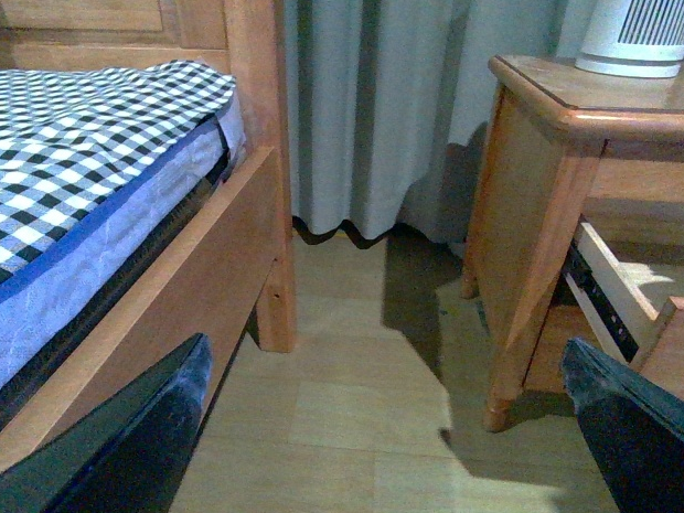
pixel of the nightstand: [534, 210]
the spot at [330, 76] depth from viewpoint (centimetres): 89.1
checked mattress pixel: [92, 153]
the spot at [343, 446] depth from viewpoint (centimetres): 64.7
